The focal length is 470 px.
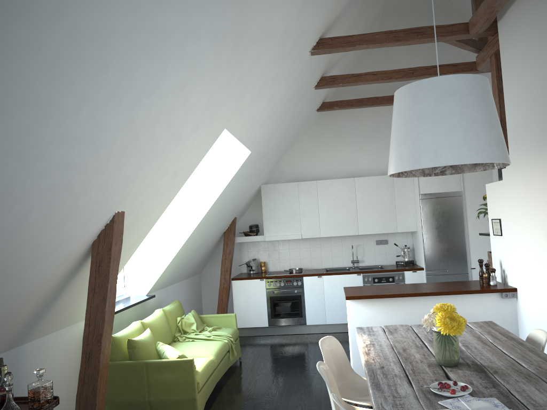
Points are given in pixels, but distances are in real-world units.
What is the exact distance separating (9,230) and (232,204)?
14.6 ft

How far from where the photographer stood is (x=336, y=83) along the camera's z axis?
6263 mm

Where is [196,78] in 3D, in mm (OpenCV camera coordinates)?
(-496, -820, 3063)

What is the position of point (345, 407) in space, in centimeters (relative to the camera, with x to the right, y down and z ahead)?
(48, 134, 314)

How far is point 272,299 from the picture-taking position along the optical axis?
7.29m

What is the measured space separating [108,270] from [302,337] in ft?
14.3

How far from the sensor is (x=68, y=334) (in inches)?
158

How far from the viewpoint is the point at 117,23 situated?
2038 millimetres

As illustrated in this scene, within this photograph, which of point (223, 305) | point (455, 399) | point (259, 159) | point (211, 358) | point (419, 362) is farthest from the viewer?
point (223, 305)

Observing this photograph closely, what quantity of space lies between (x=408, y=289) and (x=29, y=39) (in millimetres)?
4342

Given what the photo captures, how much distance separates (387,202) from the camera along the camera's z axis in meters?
7.42

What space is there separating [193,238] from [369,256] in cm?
326

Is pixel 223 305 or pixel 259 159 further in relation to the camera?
pixel 223 305

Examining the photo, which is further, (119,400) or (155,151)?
(119,400)

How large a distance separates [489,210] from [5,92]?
4961mm

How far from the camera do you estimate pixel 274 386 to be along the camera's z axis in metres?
5.00

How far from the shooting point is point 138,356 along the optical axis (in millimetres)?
4123

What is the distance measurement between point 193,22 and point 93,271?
1.84 meters

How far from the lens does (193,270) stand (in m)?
7.45

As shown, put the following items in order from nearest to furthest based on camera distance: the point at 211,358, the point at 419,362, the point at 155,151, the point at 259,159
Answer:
the point at 419,362
the point at 155,151
the point at 211,358
the point at 259,159

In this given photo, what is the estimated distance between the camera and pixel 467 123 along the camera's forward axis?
255 cm

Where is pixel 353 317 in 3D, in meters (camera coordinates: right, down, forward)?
(0.83, 1.17, 4.90)

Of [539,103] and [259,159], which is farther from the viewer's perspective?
[259,159]
